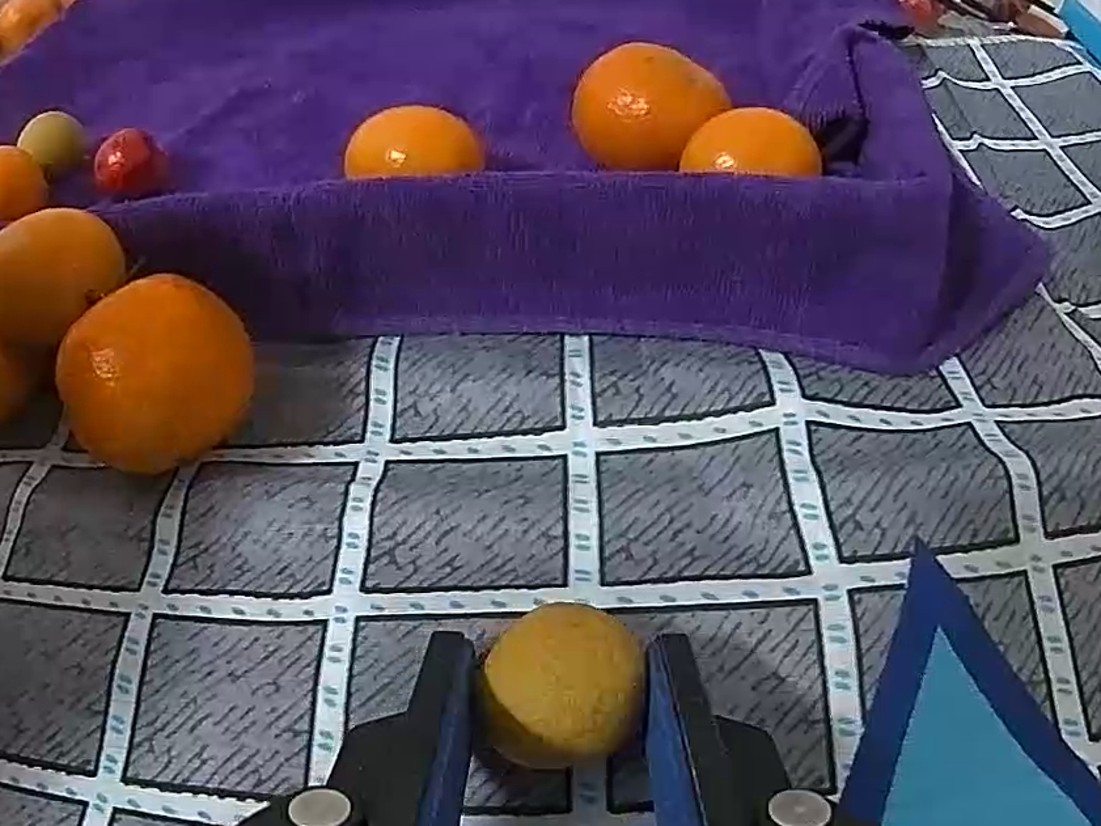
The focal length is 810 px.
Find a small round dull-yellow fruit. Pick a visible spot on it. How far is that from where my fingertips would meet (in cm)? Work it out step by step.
Where the fingertips would meet: pixel (568, 676), depth ≈ 12.9 cm
Small round dull-yellow fruit: pixel (560, 683), depth ≈ 10.5 cm
Forward = object depth - fingertip depth = 10.5 - 12.9 = -2.4 cm
Right of the fingertips ≈ -0.1 cm
Down from the fingertips ≈ -0.6 cm
Total distance = sqrt(forward^2 + right^2 + down^2) = sqrt((-2.4)^2 + (-0.1)^2 + (-0.6)^2) = 2.5 cm
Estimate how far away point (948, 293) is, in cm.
16.5
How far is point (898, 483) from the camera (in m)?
0.143
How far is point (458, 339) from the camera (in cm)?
17.8
